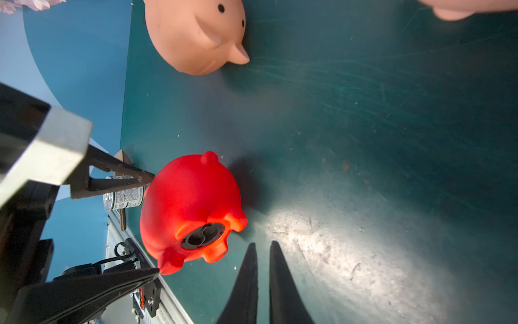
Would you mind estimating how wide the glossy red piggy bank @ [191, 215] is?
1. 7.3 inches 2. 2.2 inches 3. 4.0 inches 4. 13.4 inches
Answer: 3
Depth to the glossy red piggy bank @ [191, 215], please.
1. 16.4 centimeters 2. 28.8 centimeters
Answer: 1
